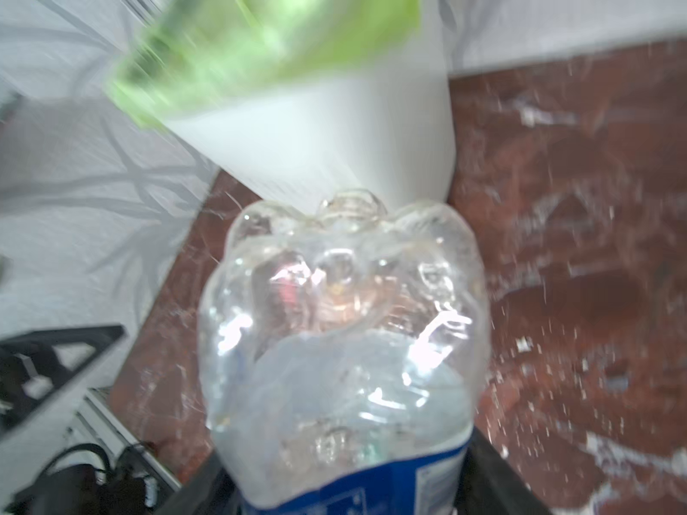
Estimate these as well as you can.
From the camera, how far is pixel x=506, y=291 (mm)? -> 326 mm
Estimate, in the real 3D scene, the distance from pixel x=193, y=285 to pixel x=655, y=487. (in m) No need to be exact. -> 0.69 m
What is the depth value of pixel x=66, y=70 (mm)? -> 564 mm
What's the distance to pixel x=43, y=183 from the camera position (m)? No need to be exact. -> 0.56 m
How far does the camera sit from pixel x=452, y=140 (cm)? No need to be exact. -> 39 cm
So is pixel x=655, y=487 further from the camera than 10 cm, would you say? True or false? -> True
